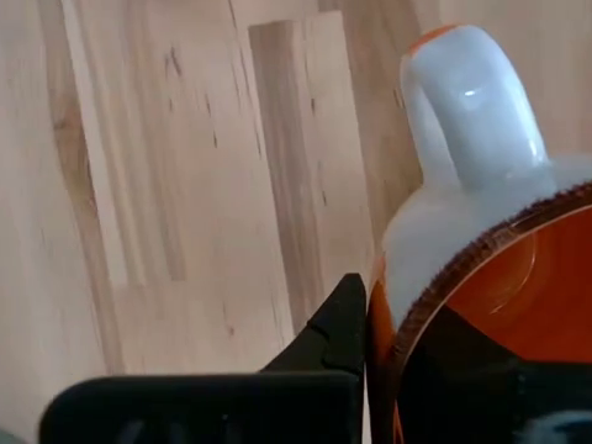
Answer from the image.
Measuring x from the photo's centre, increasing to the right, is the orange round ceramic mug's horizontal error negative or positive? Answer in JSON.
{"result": "positive"}

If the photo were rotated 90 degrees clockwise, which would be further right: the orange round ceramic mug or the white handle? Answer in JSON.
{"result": "the white handle"}

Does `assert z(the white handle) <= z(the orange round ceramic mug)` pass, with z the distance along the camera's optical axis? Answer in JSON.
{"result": "yes"}

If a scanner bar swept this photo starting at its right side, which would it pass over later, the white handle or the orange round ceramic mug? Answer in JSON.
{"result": "the white handle"}

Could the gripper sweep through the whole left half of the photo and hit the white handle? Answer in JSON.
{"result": "no"}

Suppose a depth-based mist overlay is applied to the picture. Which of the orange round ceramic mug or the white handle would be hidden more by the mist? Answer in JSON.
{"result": "the orange round ceramic mug"}

